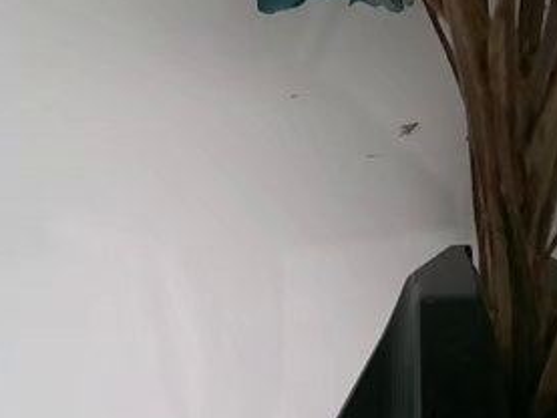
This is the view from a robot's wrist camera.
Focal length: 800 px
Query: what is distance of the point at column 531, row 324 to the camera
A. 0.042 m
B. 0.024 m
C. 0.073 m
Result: C. 0.073 m
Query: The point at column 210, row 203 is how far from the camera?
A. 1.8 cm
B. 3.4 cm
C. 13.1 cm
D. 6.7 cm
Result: C. 13.1 cm
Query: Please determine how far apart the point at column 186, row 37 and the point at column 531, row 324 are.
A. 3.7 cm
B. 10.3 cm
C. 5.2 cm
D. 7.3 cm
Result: D. 7.3 cm
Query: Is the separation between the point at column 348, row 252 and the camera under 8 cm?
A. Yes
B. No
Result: B. No
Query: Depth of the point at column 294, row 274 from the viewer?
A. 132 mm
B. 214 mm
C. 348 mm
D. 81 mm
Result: A. 132 mm
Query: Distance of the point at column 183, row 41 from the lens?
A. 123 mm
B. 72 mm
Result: A. 123 mm
